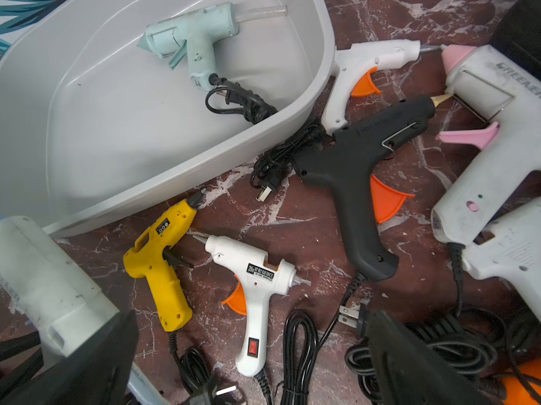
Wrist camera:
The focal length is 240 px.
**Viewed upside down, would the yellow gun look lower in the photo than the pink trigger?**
no

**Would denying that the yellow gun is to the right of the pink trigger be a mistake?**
no

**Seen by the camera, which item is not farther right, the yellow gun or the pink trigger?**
the yellow gun

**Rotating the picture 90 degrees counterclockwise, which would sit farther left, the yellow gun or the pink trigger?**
the pink trigger

